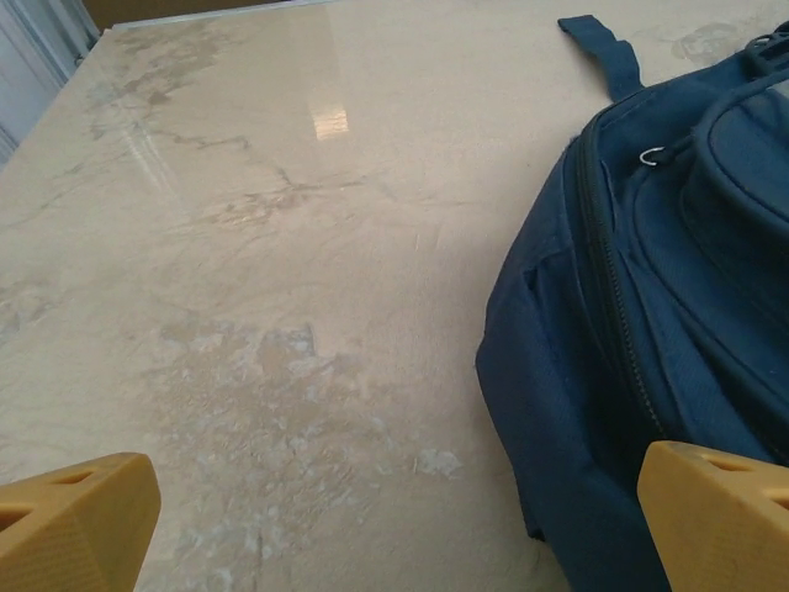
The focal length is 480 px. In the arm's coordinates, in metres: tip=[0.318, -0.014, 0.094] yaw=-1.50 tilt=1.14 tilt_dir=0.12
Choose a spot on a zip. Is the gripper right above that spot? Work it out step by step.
Zip: at (593, 212)
Going straight down, the gripper lands at: (417, 552)
Error right in the picture ≈ 0.062 m
Error up in the picture ≈ 0.083 m
Picture right, in the arm's axes = (cos(yaw), sin(yaw)) = (cos(-1.50), sin(-1.50)) = (0.071, -0.997)
Picture up, in the arm's axes = (-sin(yaw), cos(yaw)) = (0.997, 0.071)
Move = error right × picture right + error up × picture up = 0.062 × (0.071, -0.997) + 0.083 × (0.997, 0.071) = (0.087, -0.056) m
Target = tip + move = (0.318, -0.014) + (0.087, -0.056) = (0.405, -0.070) m
Distance to move = √(0.087² + (-0.056)²) = 0.103 m
Lined up (within 0.02 m)? 0.103 ≥ 0.02, so no
